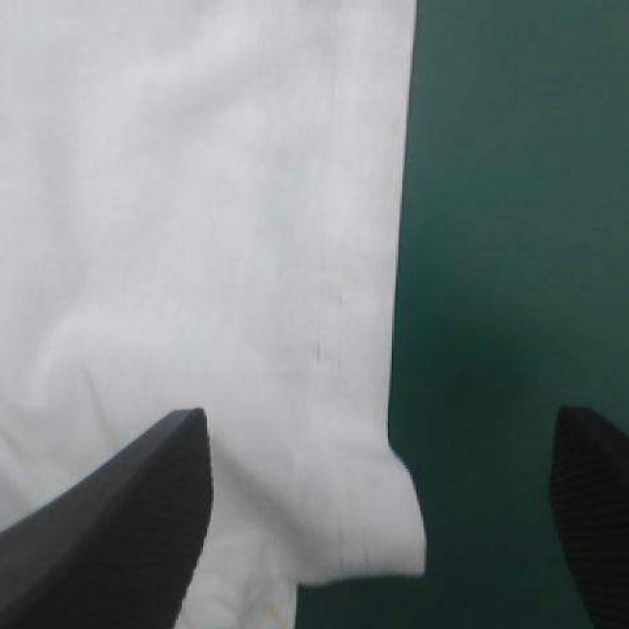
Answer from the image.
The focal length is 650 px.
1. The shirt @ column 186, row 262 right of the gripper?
No
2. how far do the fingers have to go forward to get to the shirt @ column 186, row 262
7.4 cm
